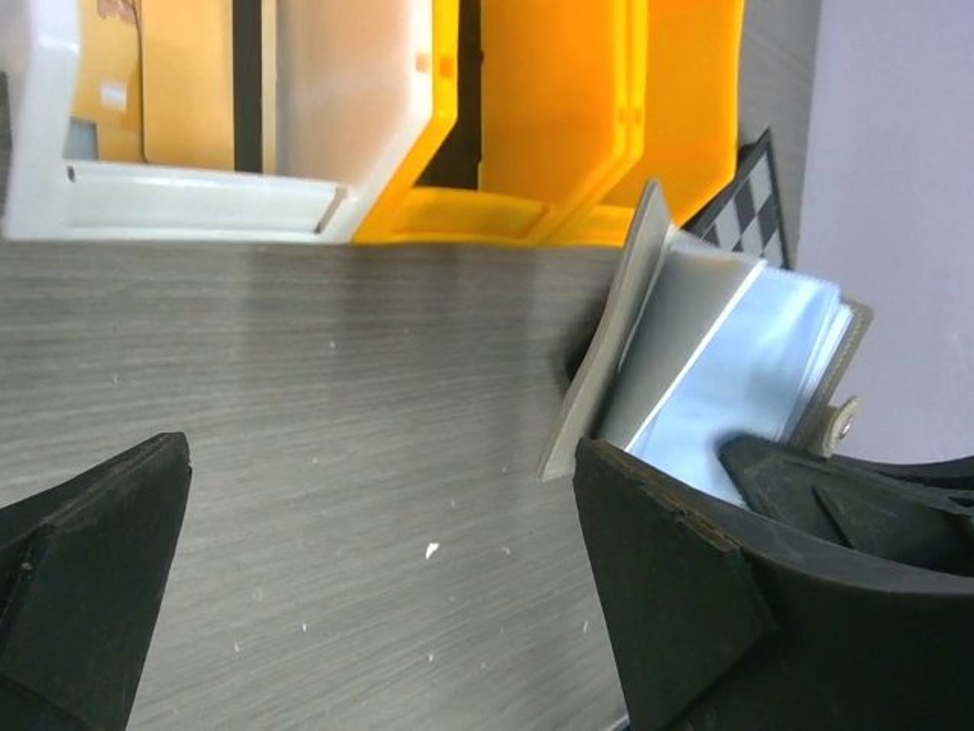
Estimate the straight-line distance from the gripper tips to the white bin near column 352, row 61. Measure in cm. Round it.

About 15 cm

